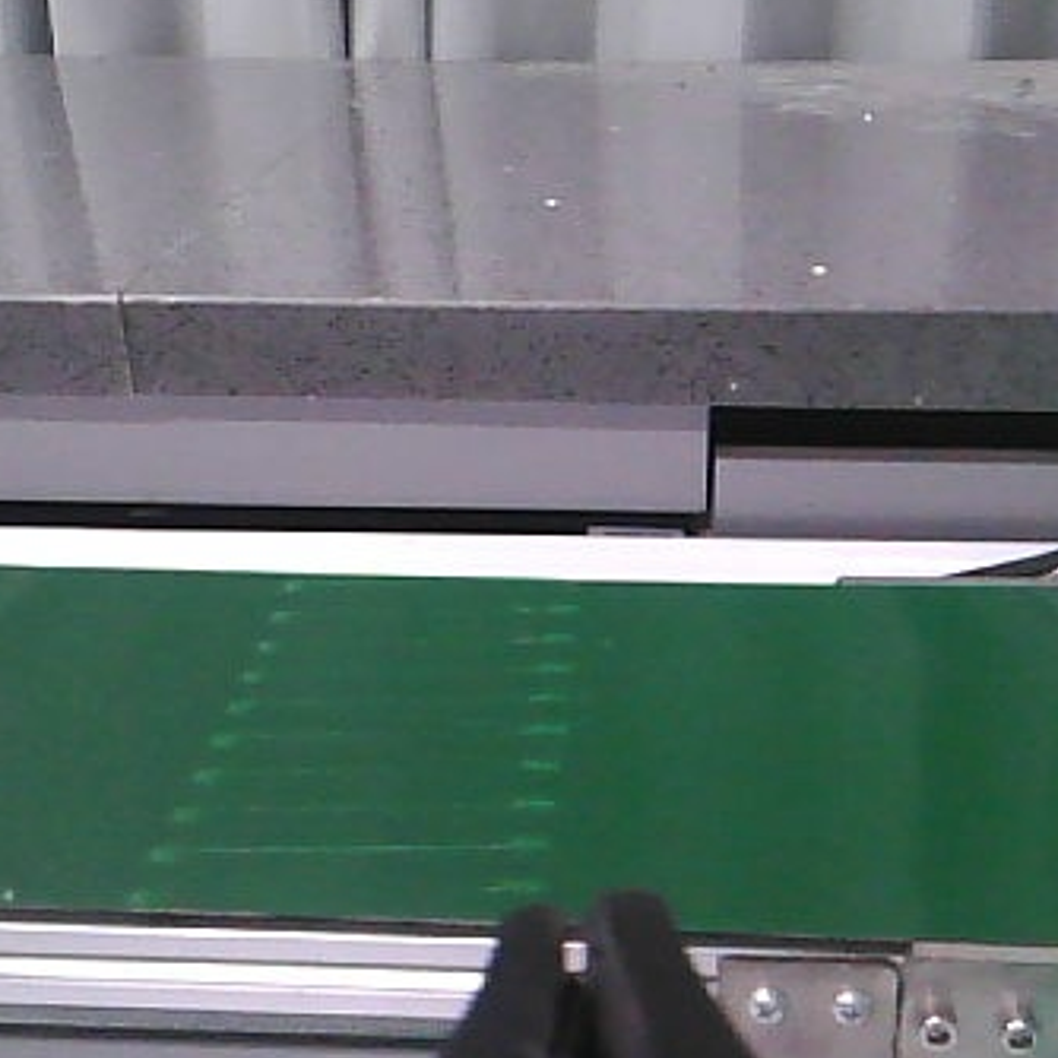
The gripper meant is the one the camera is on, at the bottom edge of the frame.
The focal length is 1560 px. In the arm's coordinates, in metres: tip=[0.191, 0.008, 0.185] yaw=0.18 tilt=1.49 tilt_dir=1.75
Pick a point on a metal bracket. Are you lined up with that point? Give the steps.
Metal bracket: pixel (815, 1021)
Where the gripper would land if lowered straight down: below the image
Error right in the image ≈ 0.044 m
Error up in the image ≈ 0.143 m
Image right, in the arm's axes = (cos(yaw), sin(yaw)) = (cos(0.18), sin(0.18)) = (0.984, 0.179)
Image up, in the arm's axes = (-sin(yaw), cos(yaw)) = (-0.179, 0.984)
Move = error right · image right + error up · image up = 0.044 · (0.984, 0.179) + 0.143 · (-0.179, 0.984) = (0.018, 0.149) m
New position = tip + move = (0.191, 0.008) + (0.018, 0.149) = (0.209, 0.157) m
Length of the move = √(0.018² + 0.149²) = 0.150 m
Lined up (within 0.02 m)? 0.150 ≥ 0.02, so no
